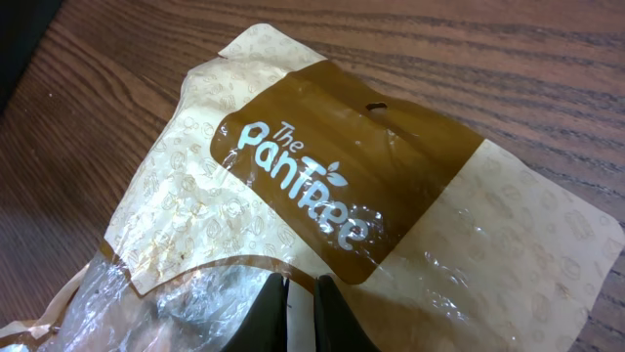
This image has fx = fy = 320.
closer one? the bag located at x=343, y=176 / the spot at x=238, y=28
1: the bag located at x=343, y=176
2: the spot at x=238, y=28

1

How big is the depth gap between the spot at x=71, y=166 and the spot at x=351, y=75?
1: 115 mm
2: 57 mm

2

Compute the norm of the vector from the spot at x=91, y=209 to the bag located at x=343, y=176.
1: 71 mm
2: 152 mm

2

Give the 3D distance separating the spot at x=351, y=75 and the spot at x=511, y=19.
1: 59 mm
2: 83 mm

1

